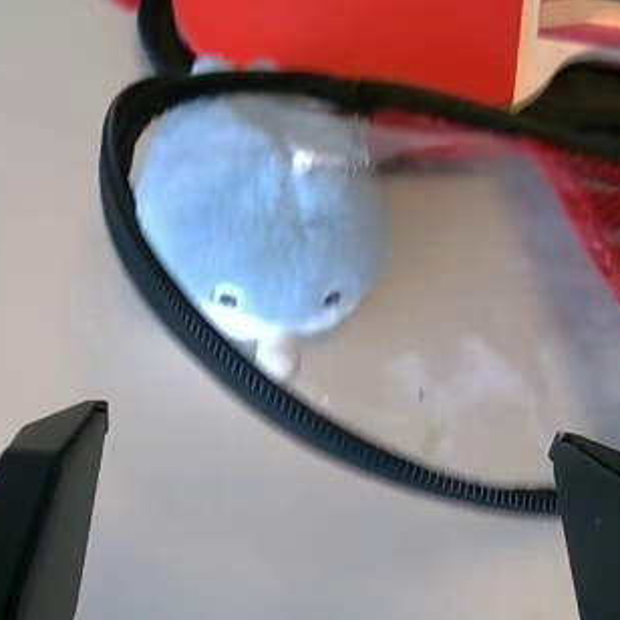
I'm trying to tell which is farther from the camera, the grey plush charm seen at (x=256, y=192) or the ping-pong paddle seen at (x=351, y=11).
ping-pong paddle
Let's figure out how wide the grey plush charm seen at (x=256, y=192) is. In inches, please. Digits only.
3.1
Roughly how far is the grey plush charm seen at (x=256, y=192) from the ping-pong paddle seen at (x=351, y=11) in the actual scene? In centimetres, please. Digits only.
14.4
